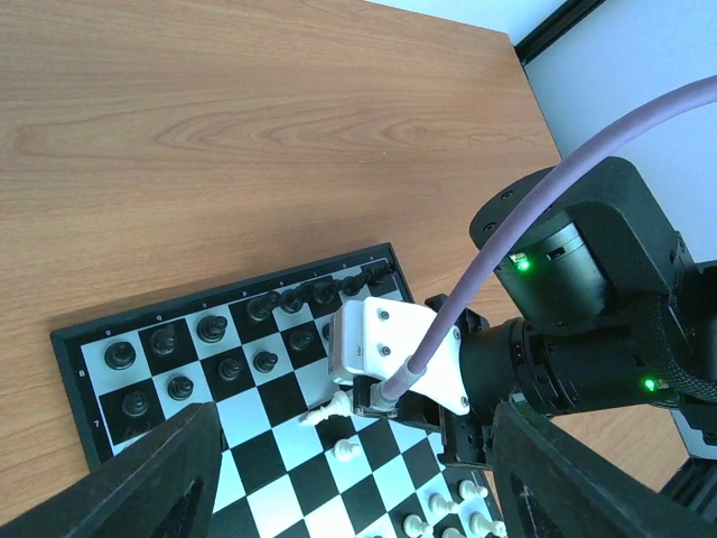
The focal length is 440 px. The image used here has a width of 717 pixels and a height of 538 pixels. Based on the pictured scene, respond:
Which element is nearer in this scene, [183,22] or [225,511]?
[225,511]

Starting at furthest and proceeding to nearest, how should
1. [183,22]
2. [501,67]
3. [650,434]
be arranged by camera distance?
[501,67], [650,434], [183,22]

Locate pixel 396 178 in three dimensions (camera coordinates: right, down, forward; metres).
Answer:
(0.045, -0.101, 0.479)

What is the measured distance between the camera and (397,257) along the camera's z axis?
44.6cm

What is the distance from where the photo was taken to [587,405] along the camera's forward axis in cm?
21.9

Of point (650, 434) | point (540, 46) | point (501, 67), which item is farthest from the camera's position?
point (540, 46)

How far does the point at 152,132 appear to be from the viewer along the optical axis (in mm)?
350

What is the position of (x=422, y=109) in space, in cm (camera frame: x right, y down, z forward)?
(8.5, -20.1, 54.2)

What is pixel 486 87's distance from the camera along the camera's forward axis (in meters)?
0.636

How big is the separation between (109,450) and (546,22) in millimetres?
841

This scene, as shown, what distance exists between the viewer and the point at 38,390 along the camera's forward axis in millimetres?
262

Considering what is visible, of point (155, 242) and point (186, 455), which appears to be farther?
point (155, 242)

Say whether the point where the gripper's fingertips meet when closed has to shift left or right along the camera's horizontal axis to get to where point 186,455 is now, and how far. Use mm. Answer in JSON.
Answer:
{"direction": "left", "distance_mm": 31}

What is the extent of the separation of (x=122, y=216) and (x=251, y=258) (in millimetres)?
100

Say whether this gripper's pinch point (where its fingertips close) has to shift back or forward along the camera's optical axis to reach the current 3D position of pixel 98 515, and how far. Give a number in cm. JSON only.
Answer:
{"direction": "back", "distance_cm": 4.1}

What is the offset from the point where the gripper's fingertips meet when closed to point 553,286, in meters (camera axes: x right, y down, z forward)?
(0.085, -0.028, 0.091)

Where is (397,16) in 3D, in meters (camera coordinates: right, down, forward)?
(0.057, -0.338, 0.576)

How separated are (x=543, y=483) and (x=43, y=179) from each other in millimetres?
349

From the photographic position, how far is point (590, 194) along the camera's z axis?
169 mm

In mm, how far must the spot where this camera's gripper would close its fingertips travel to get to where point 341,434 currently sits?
259

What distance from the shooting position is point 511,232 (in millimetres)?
136

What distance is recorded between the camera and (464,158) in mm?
557

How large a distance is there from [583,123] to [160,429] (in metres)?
0.816

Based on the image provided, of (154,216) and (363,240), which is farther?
(363,240)

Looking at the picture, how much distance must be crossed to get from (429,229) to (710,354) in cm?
32.0

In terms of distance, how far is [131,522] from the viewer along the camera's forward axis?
6.1 cm

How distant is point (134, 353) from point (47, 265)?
0.084 metres
